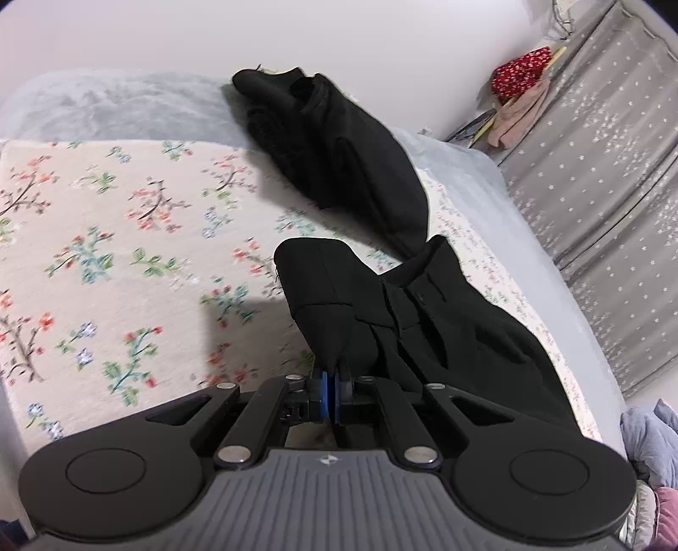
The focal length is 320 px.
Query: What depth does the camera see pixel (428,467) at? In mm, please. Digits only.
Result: 54
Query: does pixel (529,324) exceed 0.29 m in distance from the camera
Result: yes
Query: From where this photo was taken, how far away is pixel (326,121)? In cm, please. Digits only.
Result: 24.9
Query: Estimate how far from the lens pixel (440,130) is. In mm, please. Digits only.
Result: 1887
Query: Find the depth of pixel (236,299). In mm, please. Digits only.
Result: 202
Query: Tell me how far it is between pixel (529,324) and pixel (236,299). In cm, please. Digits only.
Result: 49.8
